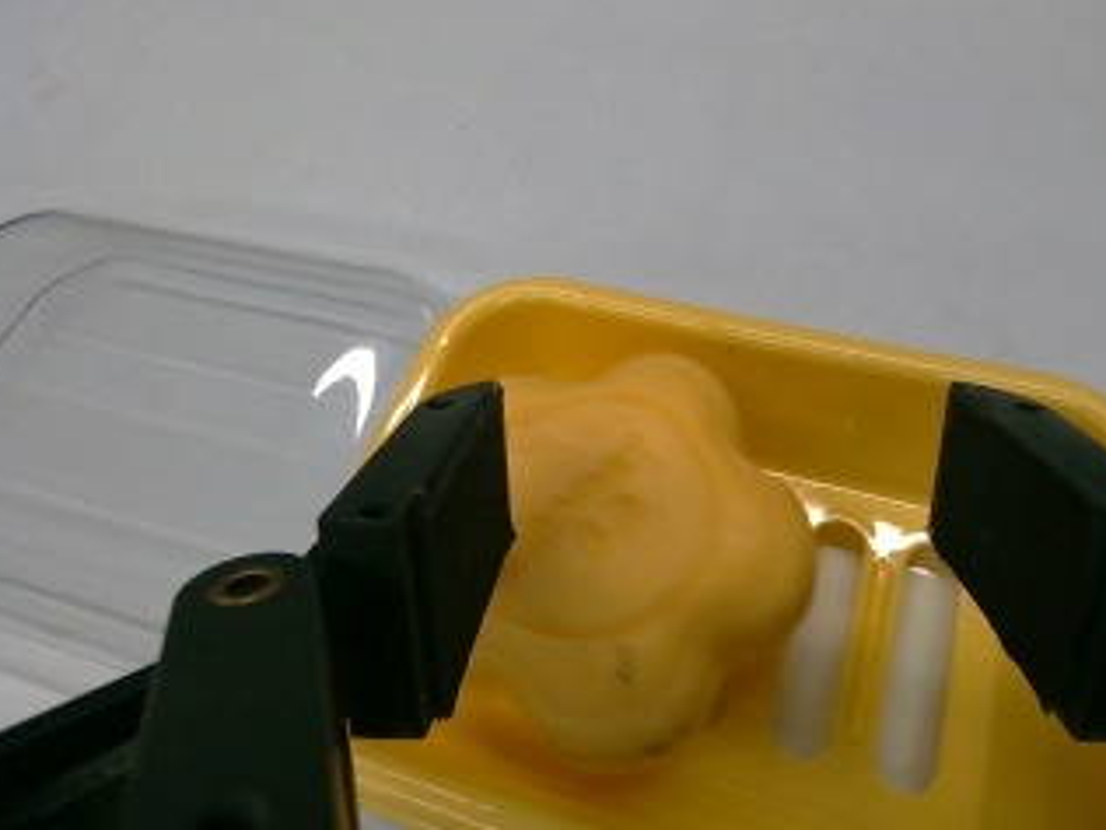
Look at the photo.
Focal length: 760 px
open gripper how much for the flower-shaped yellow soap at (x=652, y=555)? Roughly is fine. Probably around 0.04 meters.
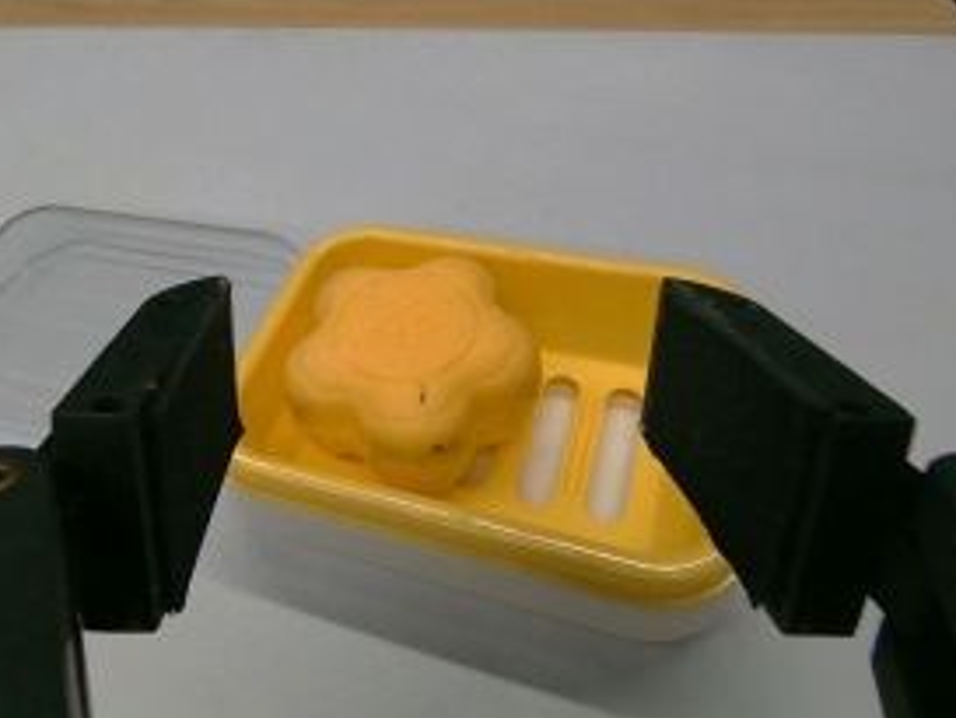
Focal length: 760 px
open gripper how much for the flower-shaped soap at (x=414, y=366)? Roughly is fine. Probably around 0.06 meters.
